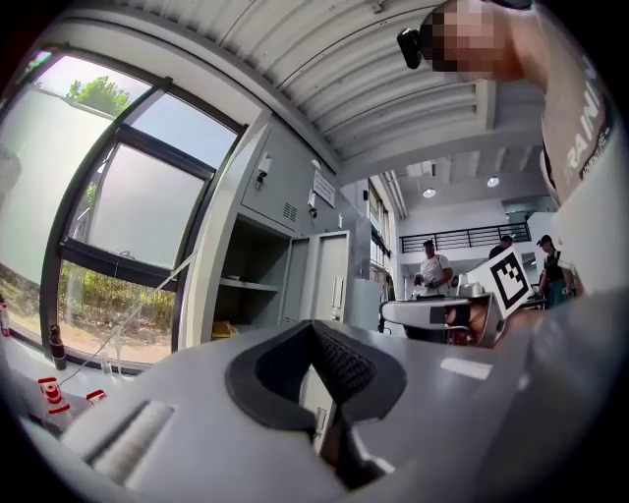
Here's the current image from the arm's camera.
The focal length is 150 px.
Query: What's the camera depth reading for the point at 358,173, in inches?
Result: About 72.3 inches
Query: the point at 311,231 or the point at 186,175 nearer to camera
Result: The point at 311,231
Query: Find the distance between the point at 207,203 and the camera. Give it in inches.
Result: About 35.5 inches
Query: Can you tell how far the point at 342,291 is from the camera, in inches?
Result: About 17.0 inches
Query: Depth of the point at 232,267 from the viewer, in inches?
Result: About 30.9 inches
